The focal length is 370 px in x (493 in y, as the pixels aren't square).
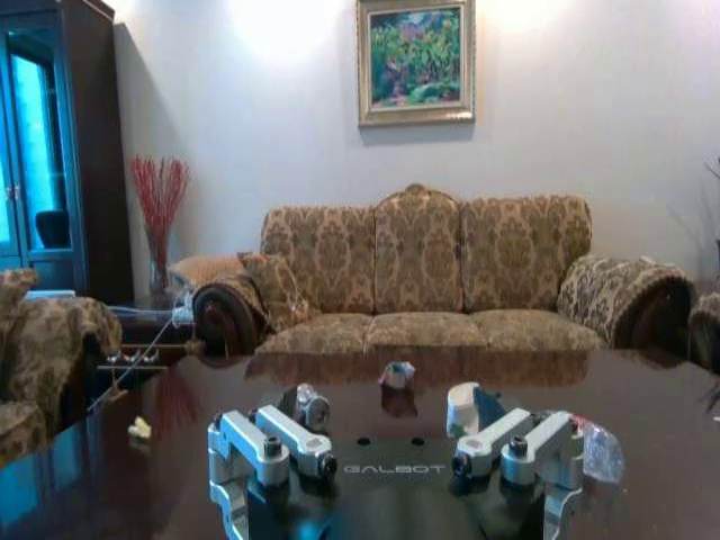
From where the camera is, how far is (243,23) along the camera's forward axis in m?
2.550

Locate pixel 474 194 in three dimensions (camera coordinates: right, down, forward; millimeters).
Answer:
(744, -408, 2460)

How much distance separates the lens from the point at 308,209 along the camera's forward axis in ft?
7.653

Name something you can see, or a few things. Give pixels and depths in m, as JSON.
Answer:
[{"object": "cup", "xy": [462, 407], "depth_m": 0.669}]

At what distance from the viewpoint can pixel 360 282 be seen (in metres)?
2.232

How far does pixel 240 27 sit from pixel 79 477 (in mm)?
2482

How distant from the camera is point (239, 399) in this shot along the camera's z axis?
0.967 m

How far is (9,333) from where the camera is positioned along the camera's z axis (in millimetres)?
1247

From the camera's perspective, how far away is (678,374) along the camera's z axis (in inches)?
39.36

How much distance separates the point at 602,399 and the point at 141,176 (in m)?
2.743

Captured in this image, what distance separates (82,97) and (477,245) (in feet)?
8.570

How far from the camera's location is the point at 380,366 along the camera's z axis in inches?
44.98

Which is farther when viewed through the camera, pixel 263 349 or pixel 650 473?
pixel 263 349

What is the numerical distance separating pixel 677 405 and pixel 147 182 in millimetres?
2860

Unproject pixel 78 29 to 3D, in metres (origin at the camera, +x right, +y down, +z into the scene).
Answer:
(-1.828, -1.174, 2.324)

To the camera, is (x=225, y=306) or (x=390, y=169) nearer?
(x=225, y=306)

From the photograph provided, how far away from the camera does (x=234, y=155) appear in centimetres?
261.5

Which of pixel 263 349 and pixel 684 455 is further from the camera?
pixel 263 349
